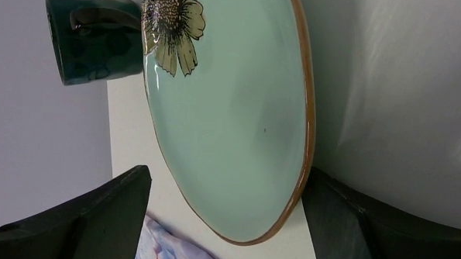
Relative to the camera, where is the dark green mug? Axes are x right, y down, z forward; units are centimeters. (-11.9, -8.3, 28.5)
